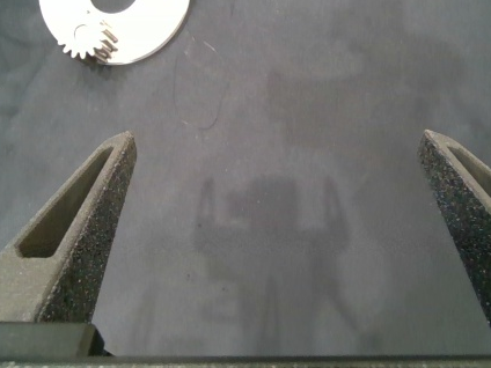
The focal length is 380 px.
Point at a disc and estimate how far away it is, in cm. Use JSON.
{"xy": [145, 24], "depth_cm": 32.9}
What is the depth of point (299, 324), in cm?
31.9
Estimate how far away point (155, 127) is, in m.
0.333
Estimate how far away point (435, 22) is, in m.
0.319
